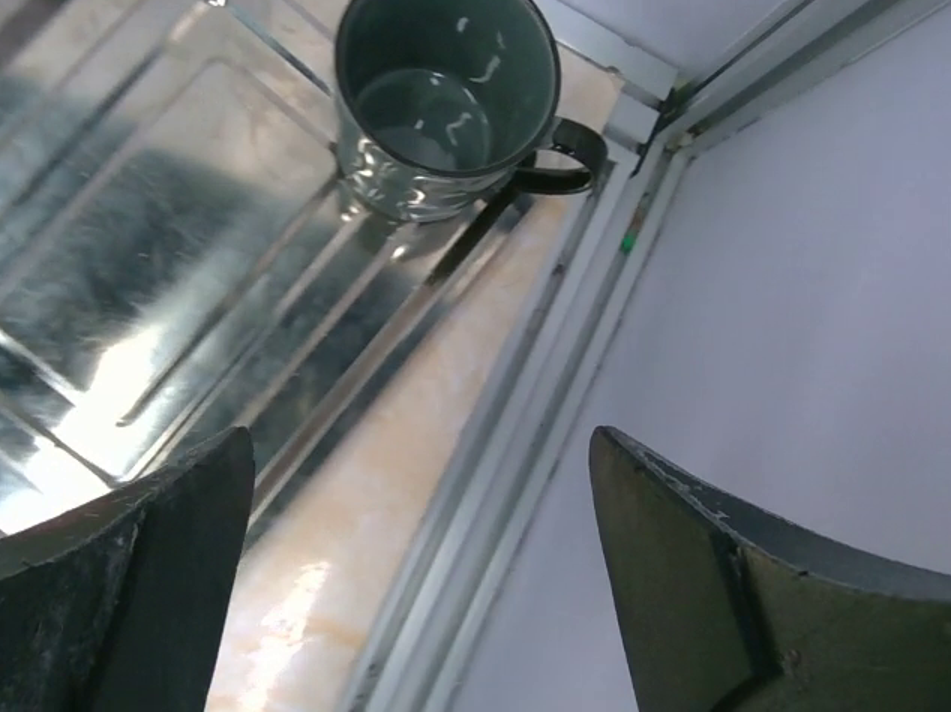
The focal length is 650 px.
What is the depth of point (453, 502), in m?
0.34
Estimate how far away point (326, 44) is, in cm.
33.3
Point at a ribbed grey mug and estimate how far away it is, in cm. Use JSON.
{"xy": [449, 66], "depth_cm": 31.3}
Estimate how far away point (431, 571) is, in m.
0.34
